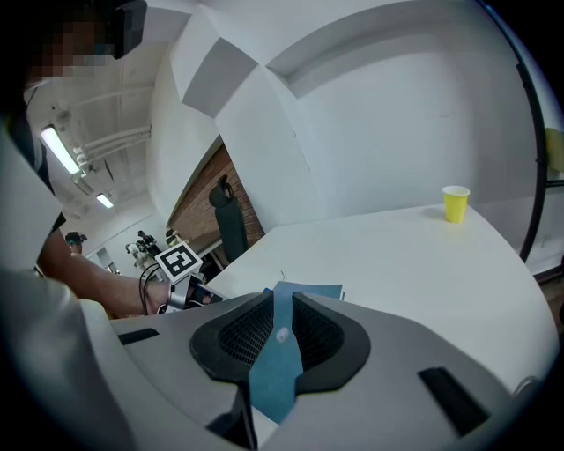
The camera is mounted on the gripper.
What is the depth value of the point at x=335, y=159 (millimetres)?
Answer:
Somewhere near 478 millimetres.
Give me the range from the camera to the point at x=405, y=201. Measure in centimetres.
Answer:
The point at x=405, y=201 sits about 42.5 centimetres away.
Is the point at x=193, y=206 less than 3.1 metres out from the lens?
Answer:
Yes.
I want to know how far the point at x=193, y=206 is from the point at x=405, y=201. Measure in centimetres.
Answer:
Estimated: 175.5 centimetres.
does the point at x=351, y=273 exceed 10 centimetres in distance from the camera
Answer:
Yes.
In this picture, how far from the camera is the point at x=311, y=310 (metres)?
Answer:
Roughly 0.079 metres from the viewpoint.
